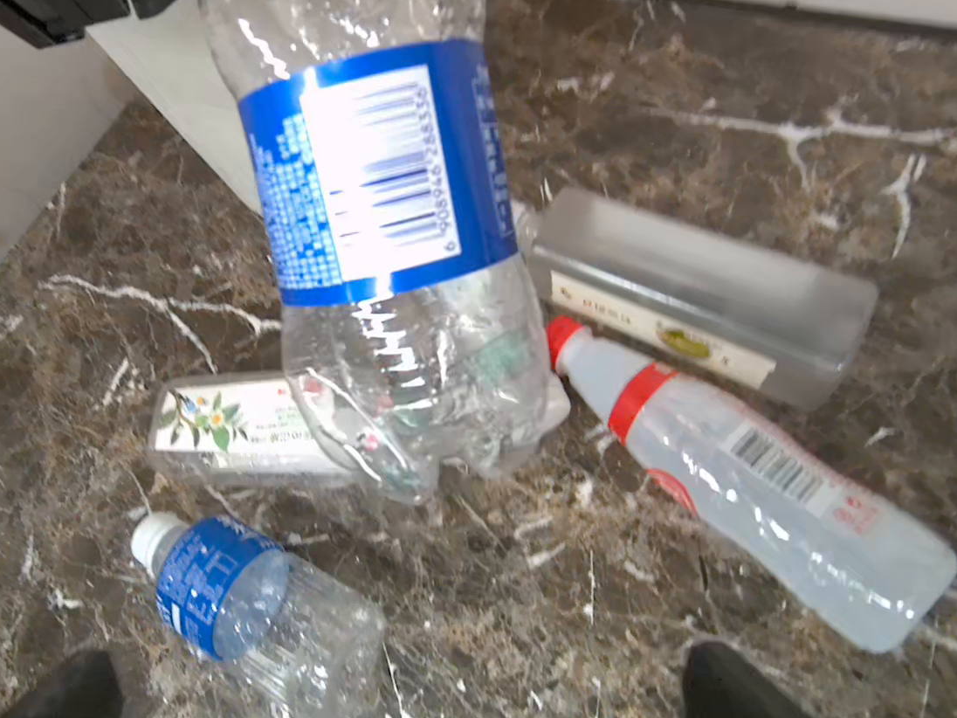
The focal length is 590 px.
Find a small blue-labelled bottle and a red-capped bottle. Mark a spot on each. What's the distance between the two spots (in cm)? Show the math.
Small blue-labelled bottle: pixel (251, 613), depth ≈ 30.1 cm
Red-capped bottle: pixel (750, 478), depth ≈ 26.8 cm
Difference in the image plane ≈ 24.7 cm
Depth difference = 30.1 - 26.8 = 3.3 cm
Straight-line distance = √(difference in the image plane² + depth difference²) = √(24.7² + 3.3²) = 24.9 cm
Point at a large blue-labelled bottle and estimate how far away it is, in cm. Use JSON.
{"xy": [379, 187], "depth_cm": 11.2}
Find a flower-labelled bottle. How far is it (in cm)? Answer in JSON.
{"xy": [235, 424], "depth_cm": 35.3}
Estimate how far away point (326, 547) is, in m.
0.368
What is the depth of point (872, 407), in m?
0.311
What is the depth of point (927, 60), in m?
0.383
